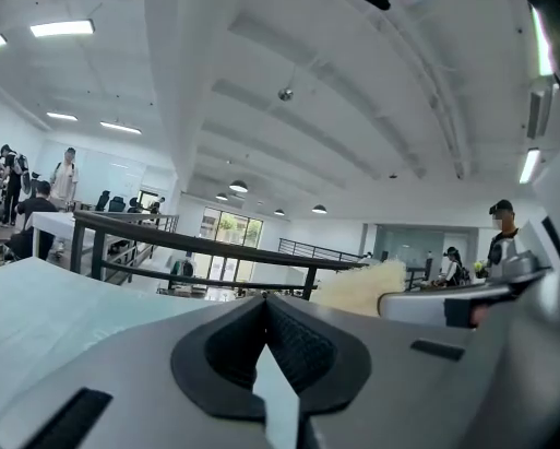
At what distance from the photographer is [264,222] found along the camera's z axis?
22.344 feet

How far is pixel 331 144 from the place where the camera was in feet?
13.015

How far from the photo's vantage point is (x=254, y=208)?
659.4 cm

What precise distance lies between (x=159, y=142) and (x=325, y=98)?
4.416 metres

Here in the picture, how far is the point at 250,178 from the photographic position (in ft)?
20.968

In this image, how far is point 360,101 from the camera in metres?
2.342

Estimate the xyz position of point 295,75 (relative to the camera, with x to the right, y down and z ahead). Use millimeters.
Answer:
(308, -2463, 2170)

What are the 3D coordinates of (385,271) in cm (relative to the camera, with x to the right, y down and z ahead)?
(10.5, 4.7, 14.8)

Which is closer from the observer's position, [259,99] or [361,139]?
[259,99]

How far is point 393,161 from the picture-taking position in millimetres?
4037

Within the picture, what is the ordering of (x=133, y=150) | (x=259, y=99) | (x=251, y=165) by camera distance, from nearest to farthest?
(x=259, y=99) < (x=133, y=150) < (x=251, y=165)

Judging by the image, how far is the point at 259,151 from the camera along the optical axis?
4733mm

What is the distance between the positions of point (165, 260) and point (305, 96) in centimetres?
453.3

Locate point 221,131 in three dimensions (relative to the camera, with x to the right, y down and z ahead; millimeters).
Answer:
(-1581, -2554, 3953)

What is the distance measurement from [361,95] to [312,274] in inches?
117.20

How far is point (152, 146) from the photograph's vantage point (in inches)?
141.16

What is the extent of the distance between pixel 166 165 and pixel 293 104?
3.721 meters

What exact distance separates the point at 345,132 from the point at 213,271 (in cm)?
720.0

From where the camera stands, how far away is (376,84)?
193.9 cm

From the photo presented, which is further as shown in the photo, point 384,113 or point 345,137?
point 345,137

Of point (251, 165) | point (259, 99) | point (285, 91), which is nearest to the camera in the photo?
point (285, 91)

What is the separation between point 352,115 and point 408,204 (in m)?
3.212

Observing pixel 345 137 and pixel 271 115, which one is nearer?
pixel 271 115
